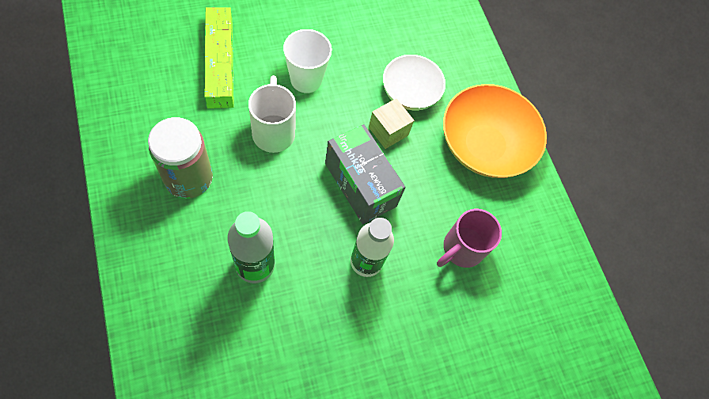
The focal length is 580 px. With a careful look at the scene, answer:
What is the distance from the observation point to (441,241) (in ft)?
3.037

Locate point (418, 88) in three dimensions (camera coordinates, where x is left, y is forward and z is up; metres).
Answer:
(-0.115, 1.031, 0.198)

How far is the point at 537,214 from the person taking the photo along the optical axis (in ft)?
3.156

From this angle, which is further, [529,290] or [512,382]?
[529,290]

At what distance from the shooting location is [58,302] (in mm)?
1427

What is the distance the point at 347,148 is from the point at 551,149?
3.480ft

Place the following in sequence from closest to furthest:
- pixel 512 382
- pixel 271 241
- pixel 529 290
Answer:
pixel 271 241
pixel 512 382
pixel 529 290

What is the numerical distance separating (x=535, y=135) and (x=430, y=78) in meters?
0.208

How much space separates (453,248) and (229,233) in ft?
1.059

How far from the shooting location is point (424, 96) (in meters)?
1.025

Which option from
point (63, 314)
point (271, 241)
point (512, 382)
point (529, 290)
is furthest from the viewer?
point (63, 314)

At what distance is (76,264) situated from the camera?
1.468 meters

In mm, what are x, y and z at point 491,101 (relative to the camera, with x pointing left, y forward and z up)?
(-239, 1010, 170)

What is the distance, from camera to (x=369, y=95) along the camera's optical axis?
3.343ft

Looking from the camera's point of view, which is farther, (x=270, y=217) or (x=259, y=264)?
(x=270, y=217)

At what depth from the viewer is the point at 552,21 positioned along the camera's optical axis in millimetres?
1947

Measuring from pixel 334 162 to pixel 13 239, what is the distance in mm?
1025

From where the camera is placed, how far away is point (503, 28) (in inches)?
75.31

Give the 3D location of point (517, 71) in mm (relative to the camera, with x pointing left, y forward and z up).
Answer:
(-522, 1850, 408)

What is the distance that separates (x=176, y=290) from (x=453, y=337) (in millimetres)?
415

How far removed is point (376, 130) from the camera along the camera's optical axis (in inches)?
38.27

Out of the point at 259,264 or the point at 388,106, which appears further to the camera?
the point at 388,106

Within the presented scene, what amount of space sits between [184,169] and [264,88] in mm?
185
